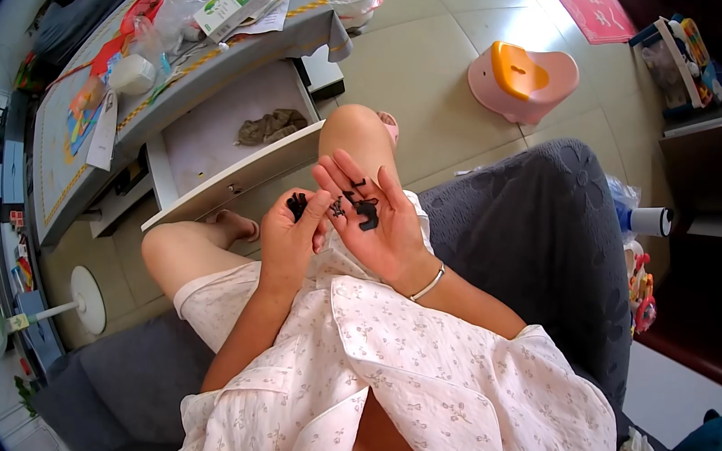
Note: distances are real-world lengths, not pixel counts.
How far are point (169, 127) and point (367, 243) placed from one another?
82.4cm

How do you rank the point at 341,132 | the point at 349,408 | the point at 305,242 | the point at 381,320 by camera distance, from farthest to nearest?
the point at 341,132 > the point at 305,242 > the point at 381,320 > the point at 349,408

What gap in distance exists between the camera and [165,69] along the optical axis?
0.442 metres

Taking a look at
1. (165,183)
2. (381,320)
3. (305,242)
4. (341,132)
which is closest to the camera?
(381,320)

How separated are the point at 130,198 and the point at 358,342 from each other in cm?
108.2

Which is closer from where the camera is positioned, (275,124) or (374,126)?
(374,126)

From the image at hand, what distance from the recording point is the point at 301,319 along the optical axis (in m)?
0.294

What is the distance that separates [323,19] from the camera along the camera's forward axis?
1.493ft

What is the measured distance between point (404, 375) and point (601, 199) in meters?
0.435

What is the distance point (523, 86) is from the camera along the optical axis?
0.740 m

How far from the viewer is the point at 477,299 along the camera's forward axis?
31.9 centimetres

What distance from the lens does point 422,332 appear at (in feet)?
0.776

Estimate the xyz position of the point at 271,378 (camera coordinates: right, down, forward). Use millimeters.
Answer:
(-75, 128, 198)

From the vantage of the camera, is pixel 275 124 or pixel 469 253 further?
pixel 275 124

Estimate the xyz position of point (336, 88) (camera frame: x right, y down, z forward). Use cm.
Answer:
(-8.4, -45.1, 83.4)

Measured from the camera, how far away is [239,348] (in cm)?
27.5

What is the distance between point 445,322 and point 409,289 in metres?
0.076

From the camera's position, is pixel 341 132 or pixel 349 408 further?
pixel 341 132

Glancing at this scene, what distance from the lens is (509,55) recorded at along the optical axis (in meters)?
0.718

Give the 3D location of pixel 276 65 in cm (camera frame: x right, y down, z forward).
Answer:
(-23.1, -43.4, 63.9)

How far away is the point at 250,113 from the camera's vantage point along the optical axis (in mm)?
723

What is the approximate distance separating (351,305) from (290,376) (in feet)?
0.317

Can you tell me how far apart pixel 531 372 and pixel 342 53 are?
0.729 m
